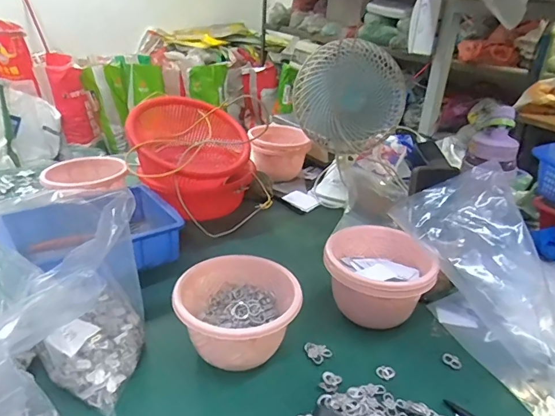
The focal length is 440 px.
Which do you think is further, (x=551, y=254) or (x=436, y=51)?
(x=436, y=51)

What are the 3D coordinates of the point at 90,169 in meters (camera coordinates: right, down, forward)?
(-0.367, -0.076, 0.858)

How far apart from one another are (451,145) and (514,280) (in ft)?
1.868

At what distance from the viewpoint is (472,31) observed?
7.517ft

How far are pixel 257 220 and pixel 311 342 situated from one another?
31.1 cm

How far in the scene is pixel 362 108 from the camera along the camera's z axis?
85.1 cm

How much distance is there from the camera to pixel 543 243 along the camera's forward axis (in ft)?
2.504

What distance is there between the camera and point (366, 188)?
2.944 ft

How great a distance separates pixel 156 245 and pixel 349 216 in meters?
0.411

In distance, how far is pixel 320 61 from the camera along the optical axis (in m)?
0.827

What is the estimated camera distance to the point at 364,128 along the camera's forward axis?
2.901 feet

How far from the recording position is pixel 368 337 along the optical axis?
59.2 centimetres

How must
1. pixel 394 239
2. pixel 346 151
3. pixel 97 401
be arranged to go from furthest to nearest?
pixel 346 151 > pixel 394 239 > pixel 97 401

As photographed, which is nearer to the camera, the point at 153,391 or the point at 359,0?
the point at 153,391

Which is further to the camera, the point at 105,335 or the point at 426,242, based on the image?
the point at 426,242

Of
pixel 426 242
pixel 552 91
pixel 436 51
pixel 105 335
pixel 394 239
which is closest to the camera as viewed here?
pixel 105 335

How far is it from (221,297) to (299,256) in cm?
19.2

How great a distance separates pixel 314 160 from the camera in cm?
109.4

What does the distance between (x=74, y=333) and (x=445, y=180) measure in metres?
0.518

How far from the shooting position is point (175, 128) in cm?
91.1

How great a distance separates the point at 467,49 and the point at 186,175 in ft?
6.887

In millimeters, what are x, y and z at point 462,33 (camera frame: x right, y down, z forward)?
(1018, -958, 2358)

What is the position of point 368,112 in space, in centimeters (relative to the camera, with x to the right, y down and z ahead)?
(18.1, -19.1, 86.0)
